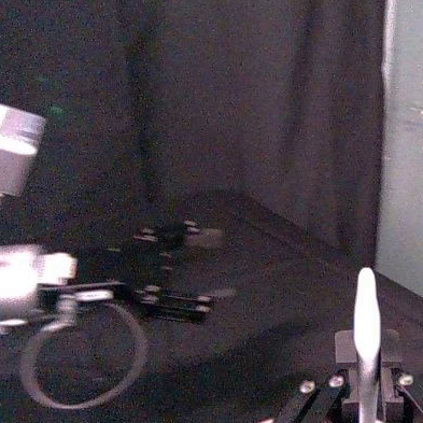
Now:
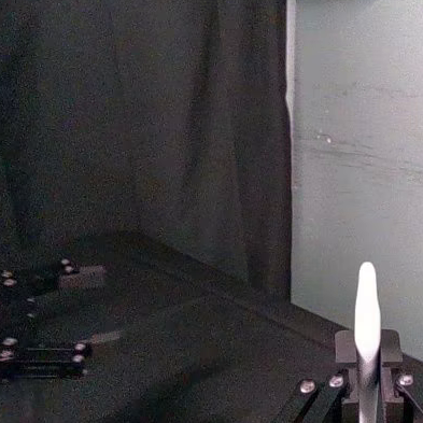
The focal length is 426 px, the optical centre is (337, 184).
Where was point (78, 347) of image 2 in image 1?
[200, 298]
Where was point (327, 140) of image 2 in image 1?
[422, 113]
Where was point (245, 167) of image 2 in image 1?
[340, 136]
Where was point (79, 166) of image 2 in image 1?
[193, 130]
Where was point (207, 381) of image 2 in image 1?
[299, 335]
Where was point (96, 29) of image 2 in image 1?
[211, 3]
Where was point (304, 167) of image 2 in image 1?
[396, 138]
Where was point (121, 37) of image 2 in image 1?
[232, 10]
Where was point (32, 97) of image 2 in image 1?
[157, 67]
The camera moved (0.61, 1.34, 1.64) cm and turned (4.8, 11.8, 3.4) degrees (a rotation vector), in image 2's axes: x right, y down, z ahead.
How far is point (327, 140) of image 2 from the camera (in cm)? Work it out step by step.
Match in image 1: (422, 113)
Lens distortion: small
Corrected for the turn = (422, 113) rotated by (-4.8, -11.8, -3.4) degrees = (330, 148)
Parallax in y = 148 − 140 = 8 px, too small to triangulate
Depth by eye ≈ 87.5 cm
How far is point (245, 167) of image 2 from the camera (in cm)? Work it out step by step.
Match in image 1: (340, 136)
Lens distortion: small
Corrected for the turn = (340, 136) rotated by (-4.8, -11.8, -3.4) degrees = (250, 174)
Parallax in y = 174 − 167 = 7 px, too small to triangulate
Depth by eye ≈ 90.1 cm
